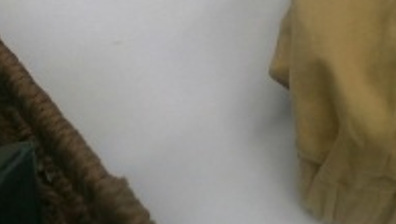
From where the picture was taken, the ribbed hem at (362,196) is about 20.6 centimeters away.
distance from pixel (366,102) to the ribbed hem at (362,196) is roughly 4.9 centimeters
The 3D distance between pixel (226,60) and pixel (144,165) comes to 9.3 centimeters.
